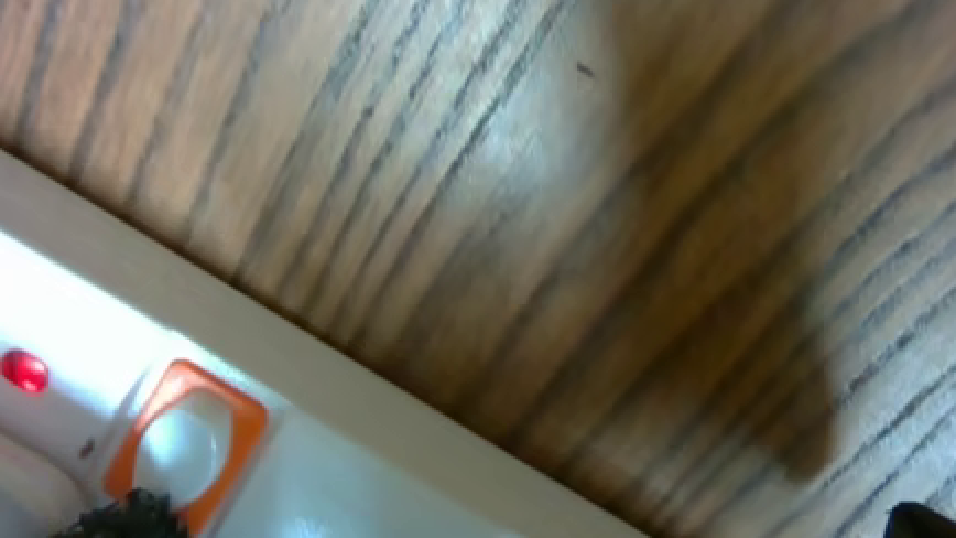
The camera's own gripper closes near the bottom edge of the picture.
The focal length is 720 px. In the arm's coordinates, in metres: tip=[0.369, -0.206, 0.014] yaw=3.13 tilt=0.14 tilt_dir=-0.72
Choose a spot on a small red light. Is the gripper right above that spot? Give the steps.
Small red light: pixel (25, 373)
Where the gripper would land: (540, 500)
Offset right in the image ~ -0.067 m
Offset up in the image ~ 0.020 m
Image right, in the arm's axes = (cos(yaw), sin(yaw)) = (cos(3.13), sin(3.13)) = (-1.000, 0.012)
Image up, in the arm's axes = (-sin(yaw), cos(yaw)) = (-0.012, -1.000)
Move = offset right * image right + offset up * image up = -0.067 * (-1.000, 0.012) + 0.020 * (-0.012, -1.000) = (0.067, -0.021) m
New position = tip + move = (0.369, -0.206) + (0.067, -0.021) = (0.436, -0.227) m
Distance to move = sqrt(0.067**2 + (-0.021)**2) = 0.070 m
Lined up (within 0.02 m)? 0.070 >= 0.02, so no
